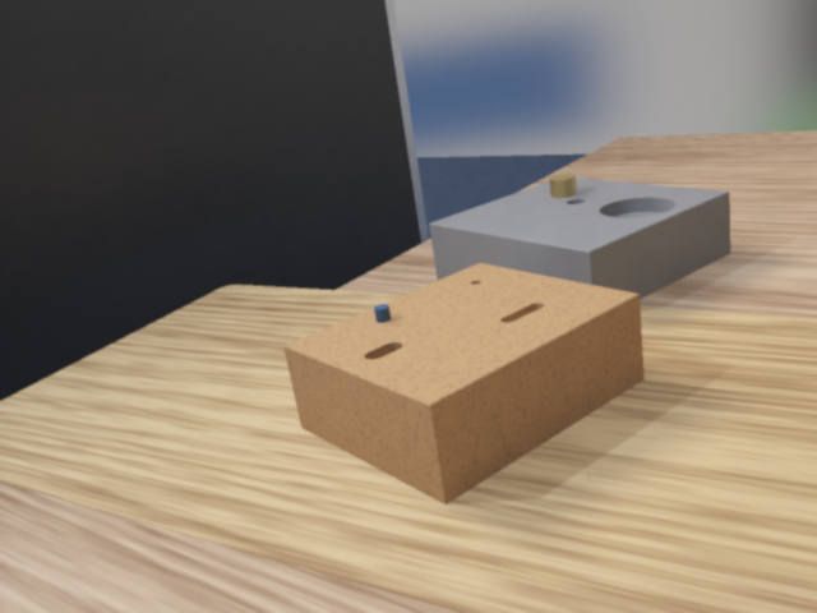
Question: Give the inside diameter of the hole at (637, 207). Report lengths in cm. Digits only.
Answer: 4.7

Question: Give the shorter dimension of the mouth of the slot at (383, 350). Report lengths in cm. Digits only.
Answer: 1.0

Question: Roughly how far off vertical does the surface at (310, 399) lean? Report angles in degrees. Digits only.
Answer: 0

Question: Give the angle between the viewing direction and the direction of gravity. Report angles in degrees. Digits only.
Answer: 70

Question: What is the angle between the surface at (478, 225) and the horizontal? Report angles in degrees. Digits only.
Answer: 1

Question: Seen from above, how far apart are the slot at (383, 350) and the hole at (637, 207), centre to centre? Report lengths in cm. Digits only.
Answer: 23.8

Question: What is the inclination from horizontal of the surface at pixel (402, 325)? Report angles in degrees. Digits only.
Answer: 0

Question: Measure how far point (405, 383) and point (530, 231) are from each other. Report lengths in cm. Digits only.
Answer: 21.0

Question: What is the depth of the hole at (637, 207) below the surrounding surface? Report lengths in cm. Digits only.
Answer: 1.0

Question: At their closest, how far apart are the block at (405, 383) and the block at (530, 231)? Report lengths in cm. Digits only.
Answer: 4.5

